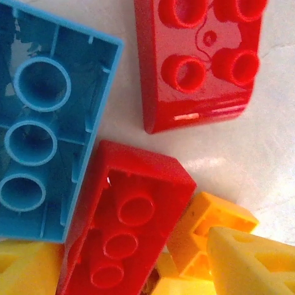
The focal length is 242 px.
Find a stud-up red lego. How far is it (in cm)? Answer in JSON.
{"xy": [204, 61], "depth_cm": 6.7}
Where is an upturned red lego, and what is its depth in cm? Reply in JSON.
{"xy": [125, 227], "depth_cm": 8.5}
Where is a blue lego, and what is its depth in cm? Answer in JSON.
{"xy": [33, 122], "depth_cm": 6.6}
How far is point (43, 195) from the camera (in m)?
0.072
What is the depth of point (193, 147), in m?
0.101
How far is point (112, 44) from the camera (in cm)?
6.4
